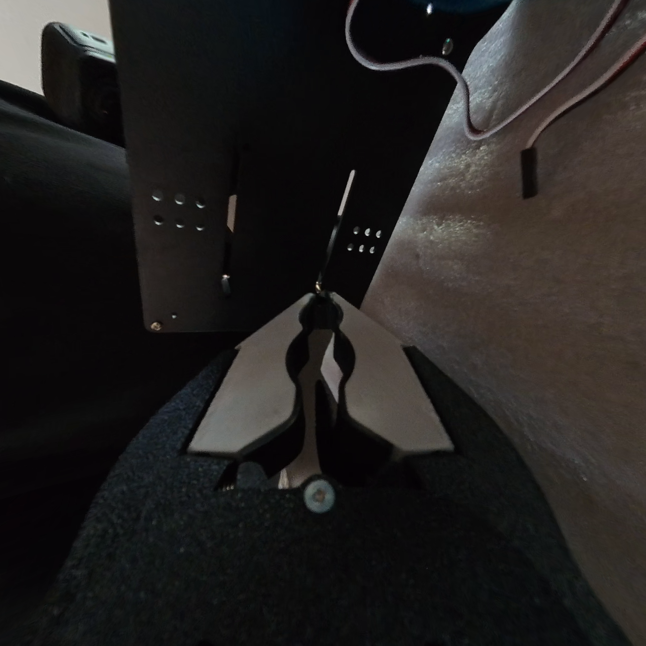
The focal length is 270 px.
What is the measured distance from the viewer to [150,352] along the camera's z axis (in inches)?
9.42

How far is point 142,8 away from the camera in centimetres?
7.9

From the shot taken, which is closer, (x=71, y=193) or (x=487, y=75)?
(x=487, y=75)

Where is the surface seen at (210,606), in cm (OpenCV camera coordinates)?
(-1.6, 4.1, 3.9)

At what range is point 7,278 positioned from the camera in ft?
0.624

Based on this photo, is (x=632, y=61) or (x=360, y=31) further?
(x=360, y=31)

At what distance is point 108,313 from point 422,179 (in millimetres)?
235

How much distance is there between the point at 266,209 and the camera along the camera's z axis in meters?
0.127

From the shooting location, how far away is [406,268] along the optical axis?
0.148 meters

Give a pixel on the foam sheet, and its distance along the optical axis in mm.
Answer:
(524,314), 85 mm

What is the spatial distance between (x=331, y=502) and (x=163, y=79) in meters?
0.132

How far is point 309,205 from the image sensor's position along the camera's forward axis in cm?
13.4

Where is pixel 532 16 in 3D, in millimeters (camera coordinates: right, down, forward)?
(78, -115, 102)

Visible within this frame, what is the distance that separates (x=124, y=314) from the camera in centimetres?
21.3

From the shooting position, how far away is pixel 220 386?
0.080 metres

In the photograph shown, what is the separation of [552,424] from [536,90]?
0.112m

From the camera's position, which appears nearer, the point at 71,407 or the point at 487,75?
the point at 487,75

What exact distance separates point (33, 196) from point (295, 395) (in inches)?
9.49
